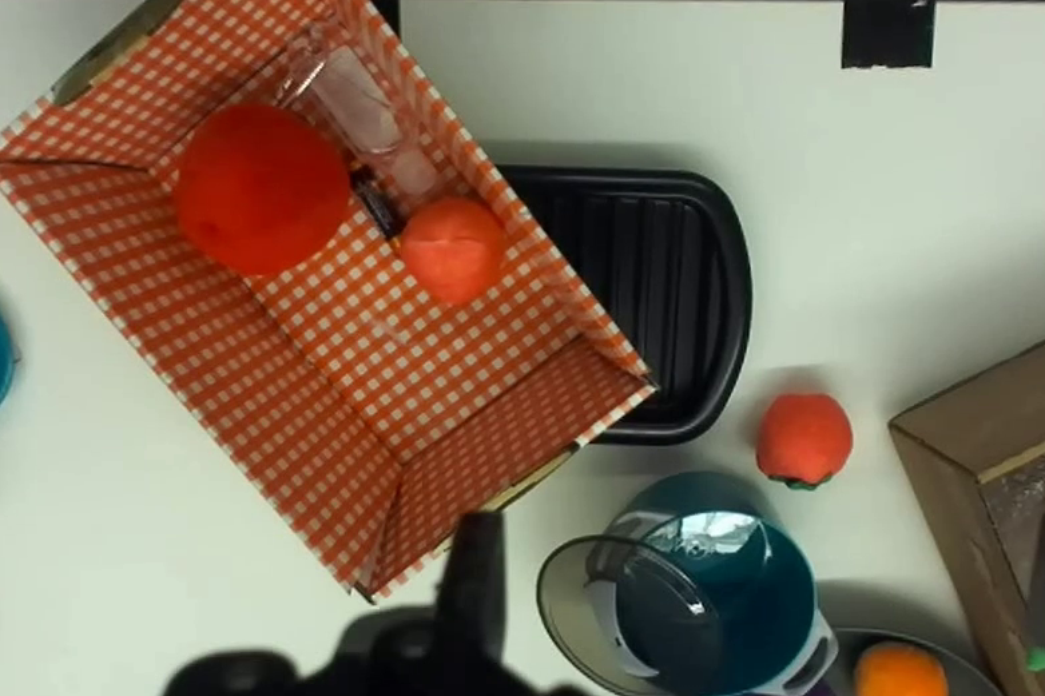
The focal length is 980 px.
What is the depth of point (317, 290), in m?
0.532
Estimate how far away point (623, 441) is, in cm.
56.3
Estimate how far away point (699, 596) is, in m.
0.502
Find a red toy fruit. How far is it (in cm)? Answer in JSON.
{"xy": [802, 437], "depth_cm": 54.7}
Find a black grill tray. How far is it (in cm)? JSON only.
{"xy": [699, 298], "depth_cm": 55.6}
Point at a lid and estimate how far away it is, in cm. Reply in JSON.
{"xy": [628, 616], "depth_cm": 54.0}
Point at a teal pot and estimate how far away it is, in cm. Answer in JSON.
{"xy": [771, 597], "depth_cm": 57.8}
